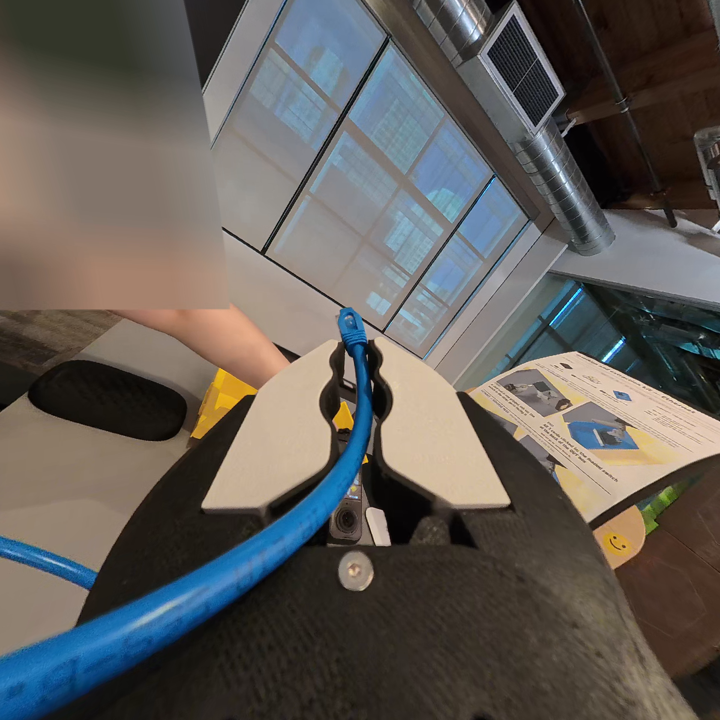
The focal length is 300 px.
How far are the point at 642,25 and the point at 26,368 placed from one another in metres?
3.97

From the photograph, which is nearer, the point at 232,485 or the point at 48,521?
the point at 232,485

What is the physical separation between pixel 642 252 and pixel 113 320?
13.779ft

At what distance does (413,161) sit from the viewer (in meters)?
2.90

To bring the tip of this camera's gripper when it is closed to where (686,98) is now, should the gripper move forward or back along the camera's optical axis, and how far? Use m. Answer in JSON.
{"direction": "forward", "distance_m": 2.001}

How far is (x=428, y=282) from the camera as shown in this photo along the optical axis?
3.50 m

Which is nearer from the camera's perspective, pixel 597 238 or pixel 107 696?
pixel 107 696

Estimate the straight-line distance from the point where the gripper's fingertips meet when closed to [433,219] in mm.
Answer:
3491

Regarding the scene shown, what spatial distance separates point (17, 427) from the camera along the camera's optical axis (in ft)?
1.16

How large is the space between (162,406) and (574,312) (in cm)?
518.0

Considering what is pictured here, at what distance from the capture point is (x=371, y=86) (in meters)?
2.55

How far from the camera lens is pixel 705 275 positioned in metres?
2.26

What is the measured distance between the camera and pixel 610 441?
0.43 metres

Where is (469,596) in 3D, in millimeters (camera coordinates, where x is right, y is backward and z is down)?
(17, -47, 37)

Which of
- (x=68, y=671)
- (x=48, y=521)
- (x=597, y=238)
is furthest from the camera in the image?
(x=597, y=238)

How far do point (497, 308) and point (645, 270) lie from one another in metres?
1.28

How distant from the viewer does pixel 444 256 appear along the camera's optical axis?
3.43 metres

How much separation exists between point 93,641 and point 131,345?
705 mm

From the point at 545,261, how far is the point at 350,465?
398.6 cm

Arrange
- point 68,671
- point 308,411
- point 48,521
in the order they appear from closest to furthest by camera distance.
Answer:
1. point 68,671
2. point 308,411
3. point 48,521

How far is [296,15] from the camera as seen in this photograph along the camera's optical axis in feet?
7.35

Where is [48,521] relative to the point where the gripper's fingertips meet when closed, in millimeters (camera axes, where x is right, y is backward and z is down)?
(-306, -153, 166)

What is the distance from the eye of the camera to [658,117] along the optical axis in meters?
2.37

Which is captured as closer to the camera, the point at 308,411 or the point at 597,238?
the point at 308,411

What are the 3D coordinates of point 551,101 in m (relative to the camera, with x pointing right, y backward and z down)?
(1.336, -2.112, -1.811)

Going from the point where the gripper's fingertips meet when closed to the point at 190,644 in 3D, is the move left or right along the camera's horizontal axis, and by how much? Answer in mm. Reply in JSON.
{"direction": "left", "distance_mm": 23}

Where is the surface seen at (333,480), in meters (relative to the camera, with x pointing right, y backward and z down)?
(-0.006, -0.070, 0.028)
